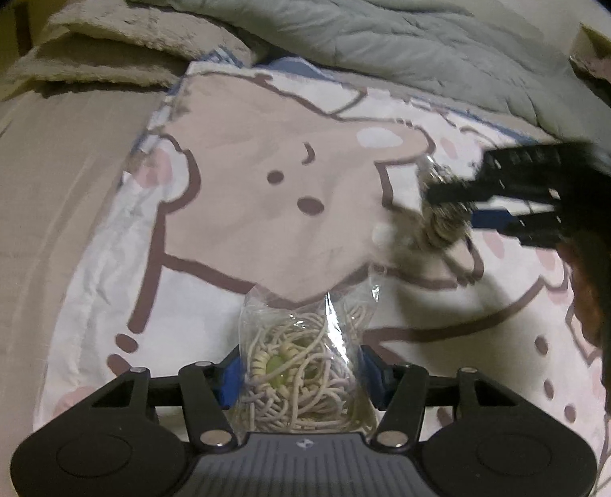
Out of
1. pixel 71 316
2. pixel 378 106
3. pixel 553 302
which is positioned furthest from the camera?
pixel 378 106

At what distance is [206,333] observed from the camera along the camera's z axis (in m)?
0.177

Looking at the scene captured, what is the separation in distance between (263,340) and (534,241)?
215mm

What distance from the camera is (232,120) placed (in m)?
0.324

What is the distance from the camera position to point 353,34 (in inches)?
20.25

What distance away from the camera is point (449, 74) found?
1.936 feet

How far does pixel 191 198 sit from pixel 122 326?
5.08 inches

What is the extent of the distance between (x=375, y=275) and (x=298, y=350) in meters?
0.124

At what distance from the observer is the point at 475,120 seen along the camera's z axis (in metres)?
0.519

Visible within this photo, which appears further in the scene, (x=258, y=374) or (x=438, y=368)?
(x=438, y=368)

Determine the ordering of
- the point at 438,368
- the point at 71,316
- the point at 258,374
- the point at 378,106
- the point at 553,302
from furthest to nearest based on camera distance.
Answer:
the point at 378,106, the point at 553,302, the point at 438,368, the point at 71,316, the point at 258,374

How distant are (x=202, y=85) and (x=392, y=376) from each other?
392 mm

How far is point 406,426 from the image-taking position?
60 mm

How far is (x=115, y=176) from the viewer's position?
0.273 meters

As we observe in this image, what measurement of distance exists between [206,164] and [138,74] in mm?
307

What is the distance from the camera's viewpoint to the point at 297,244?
23.9 centimetres

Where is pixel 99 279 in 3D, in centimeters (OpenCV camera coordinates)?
(-13.6, 1.7, 16.4)

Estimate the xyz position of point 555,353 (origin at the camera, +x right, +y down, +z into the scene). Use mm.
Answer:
(254, 96, 209)

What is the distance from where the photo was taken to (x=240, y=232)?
9.26 inches

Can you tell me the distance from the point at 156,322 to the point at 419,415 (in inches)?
6.39

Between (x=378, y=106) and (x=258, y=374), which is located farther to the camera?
(x=378, y=106)

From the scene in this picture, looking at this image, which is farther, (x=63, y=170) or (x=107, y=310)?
(x=63, y=170)

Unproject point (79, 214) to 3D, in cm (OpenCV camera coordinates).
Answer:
(-22.0, -4.0, 23.2)
